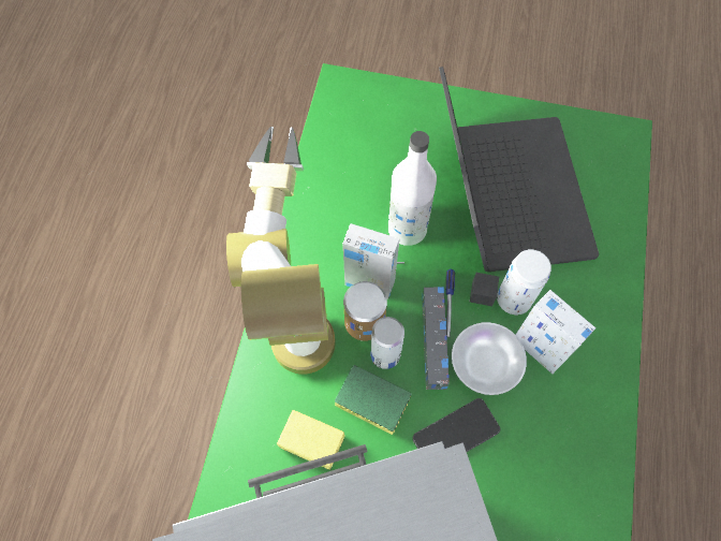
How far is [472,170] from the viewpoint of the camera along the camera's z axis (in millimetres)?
1381

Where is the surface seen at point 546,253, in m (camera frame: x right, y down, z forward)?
(0.355, -0.032, 1.307)

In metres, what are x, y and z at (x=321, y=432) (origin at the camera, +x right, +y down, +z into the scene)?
(-0.065, 0.269, 1.149)

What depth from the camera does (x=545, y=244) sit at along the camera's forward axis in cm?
131.4

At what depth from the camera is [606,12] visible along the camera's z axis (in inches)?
103.56

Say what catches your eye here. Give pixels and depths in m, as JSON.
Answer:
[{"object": "sponge", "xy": [372, 399], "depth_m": 1.174}, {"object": "laptop", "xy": [521, 190], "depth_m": 1.361}, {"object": "bottle", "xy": [412, 193], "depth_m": 1.152}, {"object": "box", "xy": [435, 338], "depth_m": 1.206}]

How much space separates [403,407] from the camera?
1168 millimetres

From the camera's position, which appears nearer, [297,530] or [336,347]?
[297,530]

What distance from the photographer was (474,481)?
84.4 cm

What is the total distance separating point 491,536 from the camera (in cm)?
81.9

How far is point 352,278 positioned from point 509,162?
0.416 m

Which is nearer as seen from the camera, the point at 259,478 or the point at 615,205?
the point at 259,478

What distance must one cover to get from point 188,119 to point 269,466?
1598 mm

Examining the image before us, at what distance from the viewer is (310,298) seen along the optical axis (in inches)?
32.22

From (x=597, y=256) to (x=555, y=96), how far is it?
52.60 inches

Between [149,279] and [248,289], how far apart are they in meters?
1.463

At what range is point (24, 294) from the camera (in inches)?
85.14
